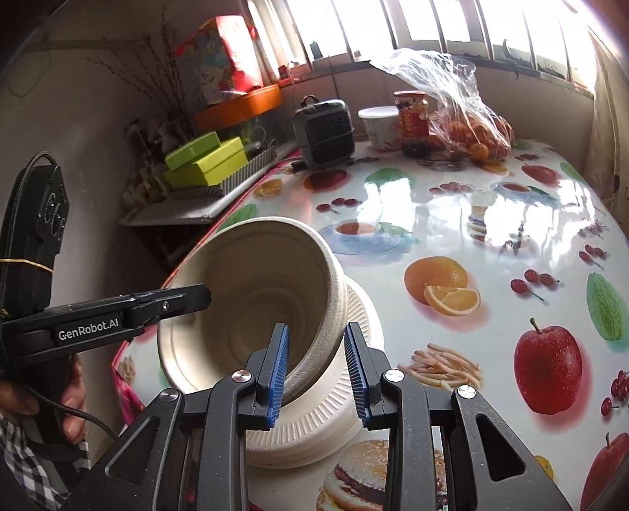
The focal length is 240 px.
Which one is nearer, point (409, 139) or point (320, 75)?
point (409, 139)

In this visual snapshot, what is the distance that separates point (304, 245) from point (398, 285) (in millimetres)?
115

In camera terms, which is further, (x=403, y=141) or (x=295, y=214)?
(x=403, y=141)

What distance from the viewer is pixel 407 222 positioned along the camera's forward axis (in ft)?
0.931

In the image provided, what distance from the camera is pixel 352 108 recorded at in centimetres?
62.9

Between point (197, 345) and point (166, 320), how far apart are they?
2.9 centimetres

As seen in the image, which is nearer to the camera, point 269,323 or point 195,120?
point 269,323

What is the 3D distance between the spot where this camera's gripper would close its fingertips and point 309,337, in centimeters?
2.6

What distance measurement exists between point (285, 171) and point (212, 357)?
451 mm

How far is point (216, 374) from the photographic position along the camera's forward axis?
0.150 meters

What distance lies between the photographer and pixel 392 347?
18.1cm

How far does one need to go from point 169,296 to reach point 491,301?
252mm

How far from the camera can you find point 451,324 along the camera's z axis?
0.580 feet

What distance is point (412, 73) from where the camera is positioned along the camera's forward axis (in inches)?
14.07

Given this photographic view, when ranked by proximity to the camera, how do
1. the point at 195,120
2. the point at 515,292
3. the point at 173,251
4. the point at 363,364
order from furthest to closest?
the point at 173,251, the point at 195,120, the point at 515,292, the point at 363,364

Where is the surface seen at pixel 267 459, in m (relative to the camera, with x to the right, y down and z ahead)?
(-0.031, 0.128, 0.121)

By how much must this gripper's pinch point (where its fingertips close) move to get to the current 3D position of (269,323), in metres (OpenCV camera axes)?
(-0.034, 0.006, 0.047)

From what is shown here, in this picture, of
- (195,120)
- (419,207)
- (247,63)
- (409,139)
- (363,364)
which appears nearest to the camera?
(363,364)

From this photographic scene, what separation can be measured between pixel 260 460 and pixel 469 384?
0.159 m

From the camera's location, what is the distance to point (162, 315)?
0.372 ft

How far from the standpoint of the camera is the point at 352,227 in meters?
0.306

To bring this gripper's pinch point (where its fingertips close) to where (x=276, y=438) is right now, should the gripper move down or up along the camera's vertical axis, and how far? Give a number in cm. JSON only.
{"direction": "down", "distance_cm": 7.0}

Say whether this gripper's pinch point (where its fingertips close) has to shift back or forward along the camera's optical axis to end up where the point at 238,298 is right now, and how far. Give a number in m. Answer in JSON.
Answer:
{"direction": "forward", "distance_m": 0.056}

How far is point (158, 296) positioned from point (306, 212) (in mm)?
276

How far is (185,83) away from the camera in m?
0.634

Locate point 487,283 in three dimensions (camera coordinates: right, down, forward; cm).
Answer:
(16.7, 1.6, 18.9)

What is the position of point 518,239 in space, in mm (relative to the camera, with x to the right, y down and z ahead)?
(242, -33, 209)
